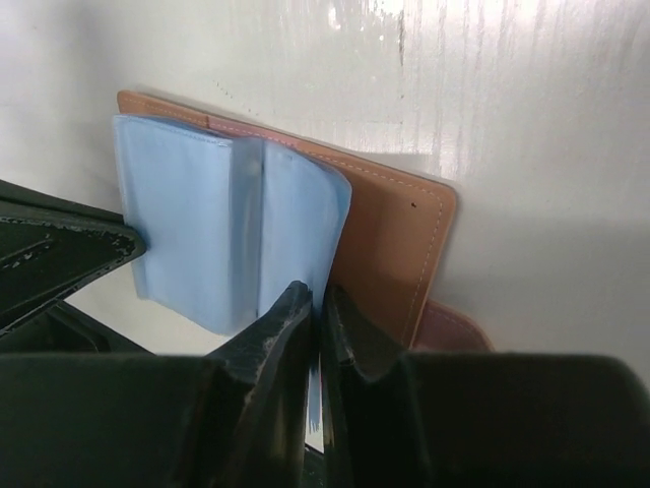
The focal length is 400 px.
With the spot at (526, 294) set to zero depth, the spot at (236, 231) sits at 0.048m.
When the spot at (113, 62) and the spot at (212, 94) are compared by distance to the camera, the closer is the spot at (212, 94).
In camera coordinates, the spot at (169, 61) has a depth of 0.166m.
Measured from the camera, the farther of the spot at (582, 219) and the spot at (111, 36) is the spot at (111, 36).
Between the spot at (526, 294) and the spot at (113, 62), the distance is 0.202m.
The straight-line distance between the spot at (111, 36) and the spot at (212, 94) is 0.068m.
